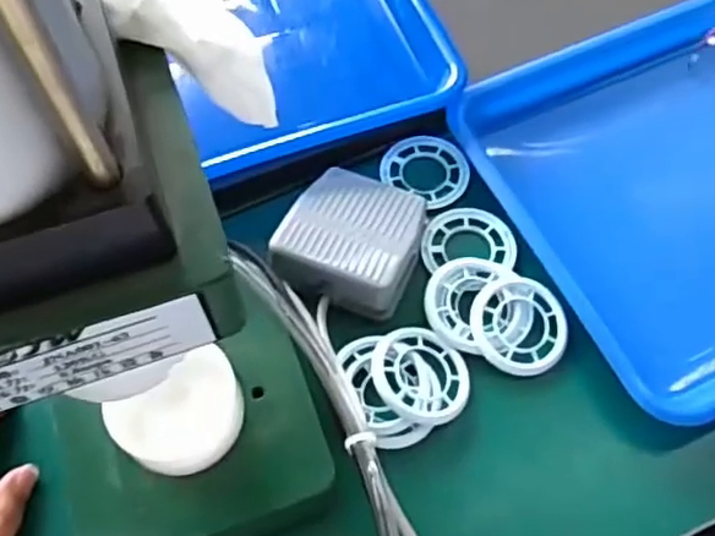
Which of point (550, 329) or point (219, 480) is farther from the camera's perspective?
point (550, 329)

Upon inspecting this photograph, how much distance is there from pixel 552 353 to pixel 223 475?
0.196 metres

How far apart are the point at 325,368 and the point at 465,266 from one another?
0.376 ft

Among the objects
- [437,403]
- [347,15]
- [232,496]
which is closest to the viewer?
[232,496]

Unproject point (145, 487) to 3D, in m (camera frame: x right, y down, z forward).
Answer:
(-0.098, 0.101, 0.344)

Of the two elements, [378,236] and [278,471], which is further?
[378,236]

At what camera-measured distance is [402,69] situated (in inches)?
20.21

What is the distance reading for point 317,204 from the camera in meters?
0.447

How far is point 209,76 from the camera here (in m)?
0.236

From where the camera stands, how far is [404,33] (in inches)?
20.87

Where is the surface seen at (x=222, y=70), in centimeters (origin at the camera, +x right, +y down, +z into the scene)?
(-4.3, -6.3, 24.0)

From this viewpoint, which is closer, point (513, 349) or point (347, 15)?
point (513, 349)

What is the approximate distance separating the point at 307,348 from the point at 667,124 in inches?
12.91

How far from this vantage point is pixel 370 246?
434mm

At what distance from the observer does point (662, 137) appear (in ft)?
1.774

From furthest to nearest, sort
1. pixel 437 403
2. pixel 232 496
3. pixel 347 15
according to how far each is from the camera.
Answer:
pixel 347 15
pixel 437 403
pixel 232 496

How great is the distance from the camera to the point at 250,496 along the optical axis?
1.161 ft

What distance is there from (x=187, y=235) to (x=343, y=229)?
25.4cm

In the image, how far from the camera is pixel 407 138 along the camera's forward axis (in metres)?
0.504

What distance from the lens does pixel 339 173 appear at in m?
0.465

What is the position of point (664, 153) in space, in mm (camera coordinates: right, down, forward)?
(223, -83, 543)

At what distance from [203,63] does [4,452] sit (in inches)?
11.19

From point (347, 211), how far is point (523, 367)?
13.7 centimetres
